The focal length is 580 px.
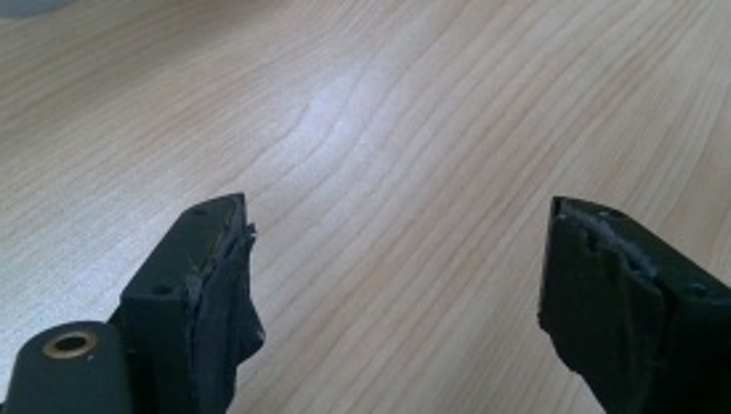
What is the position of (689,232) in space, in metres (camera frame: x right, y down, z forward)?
(0.122, 0.010, 0.221)

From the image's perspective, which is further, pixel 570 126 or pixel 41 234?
pixel 570 126

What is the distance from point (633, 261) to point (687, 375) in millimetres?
16

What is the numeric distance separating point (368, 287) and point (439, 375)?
0.03m

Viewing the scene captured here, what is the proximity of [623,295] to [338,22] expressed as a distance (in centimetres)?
15.4

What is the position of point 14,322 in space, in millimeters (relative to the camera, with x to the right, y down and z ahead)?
(-84, 28, 134)

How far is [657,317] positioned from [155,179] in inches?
5.15

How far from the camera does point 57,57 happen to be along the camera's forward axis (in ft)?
0.54

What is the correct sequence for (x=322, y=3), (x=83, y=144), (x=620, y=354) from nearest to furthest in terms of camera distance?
1. (x=620, y=354)
2. (x=83, y=144)
3. (x=322, y=3)

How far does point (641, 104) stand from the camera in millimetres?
243

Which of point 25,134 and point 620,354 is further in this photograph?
point 25,134

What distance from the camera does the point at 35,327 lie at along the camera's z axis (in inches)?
5.30

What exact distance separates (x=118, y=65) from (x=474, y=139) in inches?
4.66

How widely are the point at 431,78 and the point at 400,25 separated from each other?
2.4 centimetres

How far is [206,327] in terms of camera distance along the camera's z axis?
0.08 meters

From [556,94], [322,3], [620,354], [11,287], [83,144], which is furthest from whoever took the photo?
[556,94]

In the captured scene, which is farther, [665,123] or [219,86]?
[665,123]

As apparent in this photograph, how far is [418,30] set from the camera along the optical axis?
0.22 metres

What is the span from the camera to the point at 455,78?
0.702 feet

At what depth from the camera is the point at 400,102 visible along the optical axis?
201 mm

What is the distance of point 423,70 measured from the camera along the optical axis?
21.0cm

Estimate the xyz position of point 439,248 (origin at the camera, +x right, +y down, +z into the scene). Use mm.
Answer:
(23, 13, 182)

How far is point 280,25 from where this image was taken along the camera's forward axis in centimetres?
19.8
